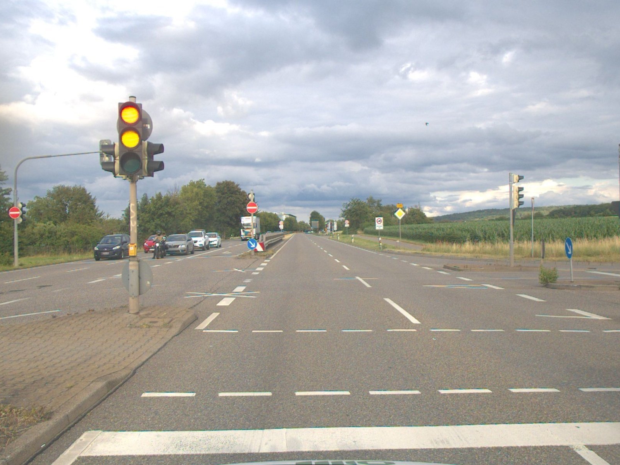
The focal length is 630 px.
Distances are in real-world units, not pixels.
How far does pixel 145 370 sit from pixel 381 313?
5685 millimetres

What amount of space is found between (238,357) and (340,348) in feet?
4.49

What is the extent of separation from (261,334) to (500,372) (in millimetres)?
3763

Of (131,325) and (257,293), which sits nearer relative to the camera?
(131,325)

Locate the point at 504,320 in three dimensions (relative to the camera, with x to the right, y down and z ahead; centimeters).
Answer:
(341, 146, 1094)

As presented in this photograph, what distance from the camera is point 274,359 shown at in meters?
7.61

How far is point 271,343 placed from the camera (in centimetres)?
864

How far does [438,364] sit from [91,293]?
38.5 ft

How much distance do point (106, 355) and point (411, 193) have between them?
129ft

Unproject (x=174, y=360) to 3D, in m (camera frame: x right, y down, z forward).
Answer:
(-1.60, 1.45, 7.43)

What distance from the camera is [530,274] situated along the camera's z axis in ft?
75.1

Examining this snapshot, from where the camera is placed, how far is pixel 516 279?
20.3 meters

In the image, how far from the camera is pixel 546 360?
7448 mm

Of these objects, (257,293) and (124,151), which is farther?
(257,293)

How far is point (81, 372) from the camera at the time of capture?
6.51 meters

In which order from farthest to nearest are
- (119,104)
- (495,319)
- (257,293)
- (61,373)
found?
(257,293) → (495,319) → (119,104) → (61,373)

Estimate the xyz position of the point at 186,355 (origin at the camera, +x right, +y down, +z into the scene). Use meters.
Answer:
(-1.54, 1.46, 7.84)

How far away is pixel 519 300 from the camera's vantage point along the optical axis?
14366 millimetres

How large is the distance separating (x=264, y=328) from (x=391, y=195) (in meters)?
36.8

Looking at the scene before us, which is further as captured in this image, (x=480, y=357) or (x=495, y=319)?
(x=495, y=319)

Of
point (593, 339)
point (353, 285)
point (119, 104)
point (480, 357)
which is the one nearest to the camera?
point (480, 357)

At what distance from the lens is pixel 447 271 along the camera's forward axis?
24.8m

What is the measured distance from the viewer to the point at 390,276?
22.0 metres
